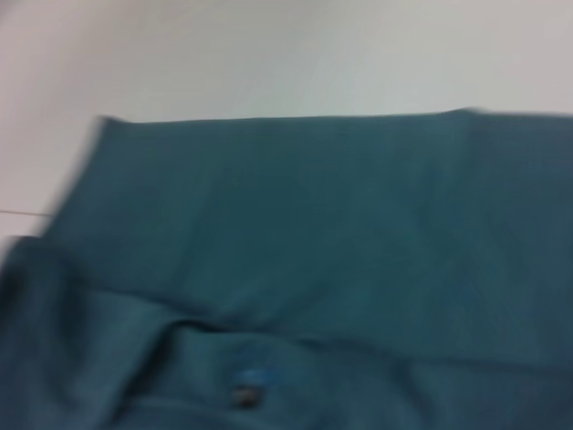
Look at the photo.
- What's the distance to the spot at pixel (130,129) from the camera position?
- 23.1 in
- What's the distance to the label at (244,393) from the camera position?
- 13.8 in
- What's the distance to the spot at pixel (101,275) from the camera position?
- 18.1 in
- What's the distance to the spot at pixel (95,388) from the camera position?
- 15.3 in
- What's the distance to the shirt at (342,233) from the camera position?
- 15.9 in
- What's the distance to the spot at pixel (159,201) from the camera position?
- 19.5 in
